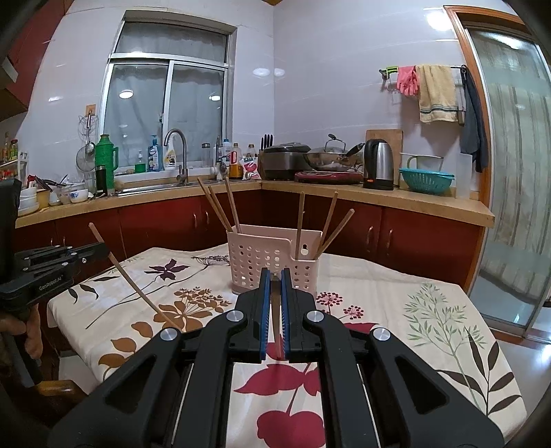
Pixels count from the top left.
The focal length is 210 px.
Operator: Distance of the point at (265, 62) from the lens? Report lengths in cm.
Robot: Estimated at 163.9 centimetres.
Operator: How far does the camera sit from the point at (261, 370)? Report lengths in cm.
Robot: About 25.1 centimetres.
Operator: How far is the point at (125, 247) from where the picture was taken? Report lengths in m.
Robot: 0.781 metres, roughly.
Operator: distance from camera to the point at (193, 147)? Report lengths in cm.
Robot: Approximately 160.8 centimetres.
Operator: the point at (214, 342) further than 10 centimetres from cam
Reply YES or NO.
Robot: NO
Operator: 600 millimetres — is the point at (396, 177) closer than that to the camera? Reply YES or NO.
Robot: NO
